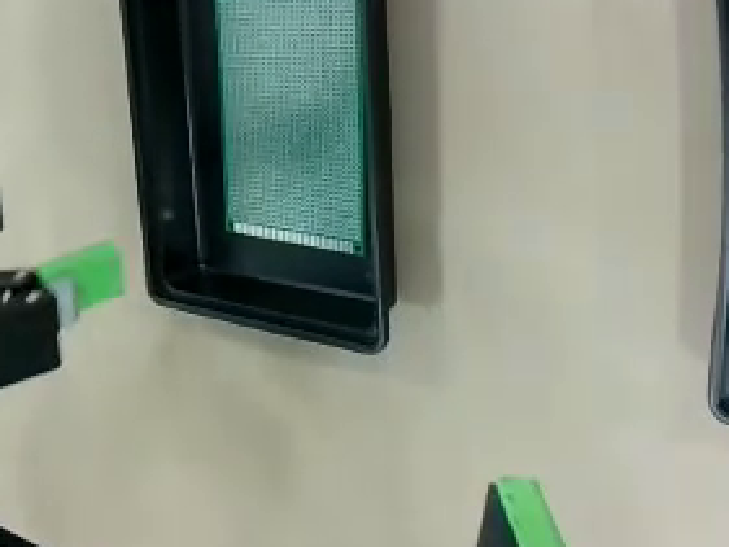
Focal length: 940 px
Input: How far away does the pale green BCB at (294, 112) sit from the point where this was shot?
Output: About 40.5 cm.
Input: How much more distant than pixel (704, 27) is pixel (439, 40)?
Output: About 5.7 cm.
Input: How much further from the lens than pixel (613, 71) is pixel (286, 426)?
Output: About 13.5 cm.
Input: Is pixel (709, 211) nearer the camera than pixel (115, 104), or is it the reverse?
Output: Pixel (709, 211).
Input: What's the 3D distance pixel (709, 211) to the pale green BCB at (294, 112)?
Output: About 18.5 cm.
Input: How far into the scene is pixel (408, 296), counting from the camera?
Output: About 40.0 cm.
